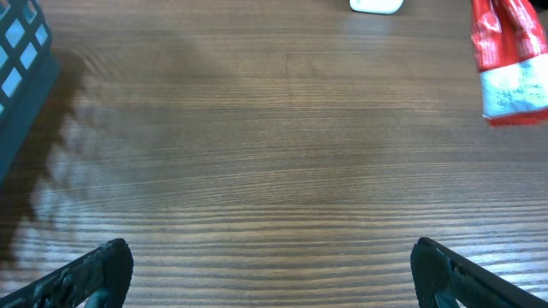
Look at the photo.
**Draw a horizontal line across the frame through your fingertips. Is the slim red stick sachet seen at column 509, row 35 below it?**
no

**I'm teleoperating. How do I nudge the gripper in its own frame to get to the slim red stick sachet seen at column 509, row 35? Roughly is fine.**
right 119 millimetres, then up 65 millimetres, then forward 80 millimetres

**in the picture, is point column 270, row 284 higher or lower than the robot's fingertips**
lower

